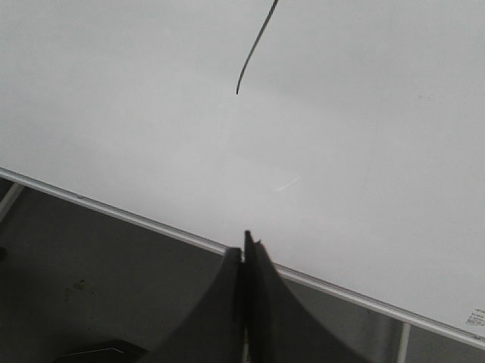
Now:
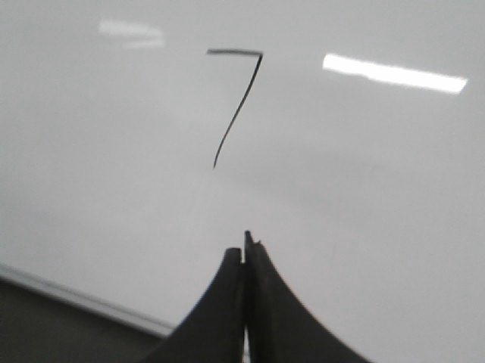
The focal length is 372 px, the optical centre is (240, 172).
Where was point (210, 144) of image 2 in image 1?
[239, 59]
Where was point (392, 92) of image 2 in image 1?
out of view
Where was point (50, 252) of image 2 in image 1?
[82, 166]
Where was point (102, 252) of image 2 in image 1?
[132, 168]
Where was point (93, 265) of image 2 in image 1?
[125, 180]
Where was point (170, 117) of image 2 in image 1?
[193, 27]
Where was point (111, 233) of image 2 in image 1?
[138, 150]
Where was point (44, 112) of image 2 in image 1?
[53, 18]
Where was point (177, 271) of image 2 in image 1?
[207, 190]
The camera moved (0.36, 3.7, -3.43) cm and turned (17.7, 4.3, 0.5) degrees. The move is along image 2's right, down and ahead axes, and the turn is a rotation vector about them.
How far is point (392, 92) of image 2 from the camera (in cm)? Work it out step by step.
Match in image 1: out of view, so can't triangulate
Depth by eye ≈ 34.9 cm
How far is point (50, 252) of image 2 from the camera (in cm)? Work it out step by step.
Match in image 1: (82, 166)
Lens distortion: small
With the camera's turn undone = (82, 166) rotated by (-17.7, -4.3, -0.5) degrees = (40, 288)
Disparity in y = 288 - 252 = 36 px
Pixels from centre = 288 - 172 = 116 px
Depth = (focal length * move down - pixels from centre * move ahead) / disparity = (372 * 3.7 - 116 * (-3.43)) / 36 = (1376.4 - (-397.88)) / 36 = 1774.28 / 36 = 49.3 cm
